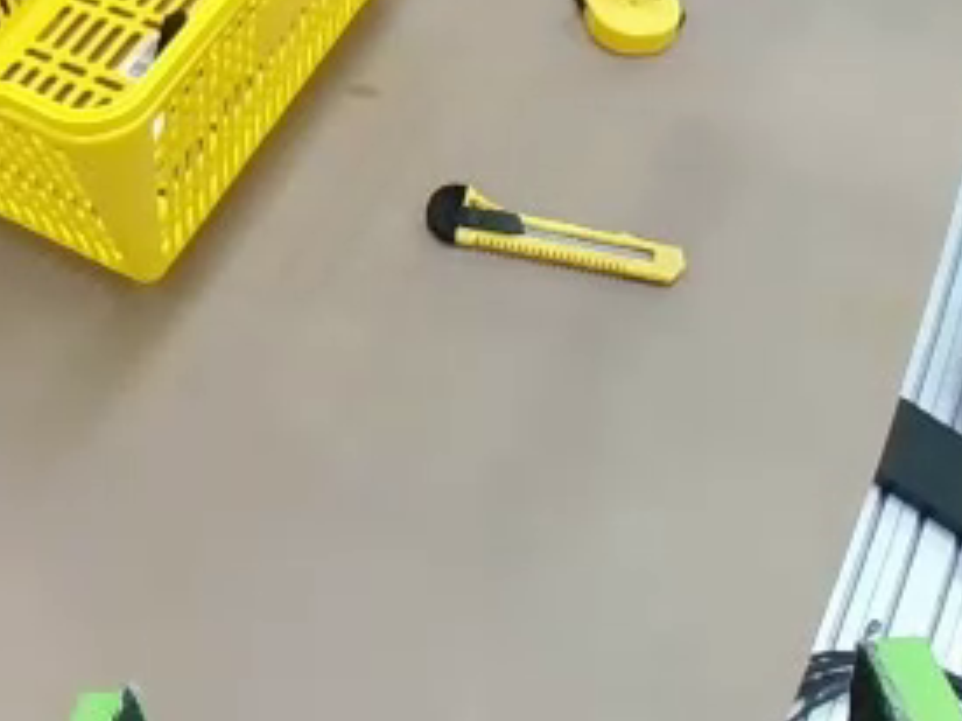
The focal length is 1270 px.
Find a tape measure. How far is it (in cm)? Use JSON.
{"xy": [631, 15], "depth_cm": 76.8}
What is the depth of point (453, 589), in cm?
59.9
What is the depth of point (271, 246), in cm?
69.6
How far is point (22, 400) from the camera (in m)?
0.643
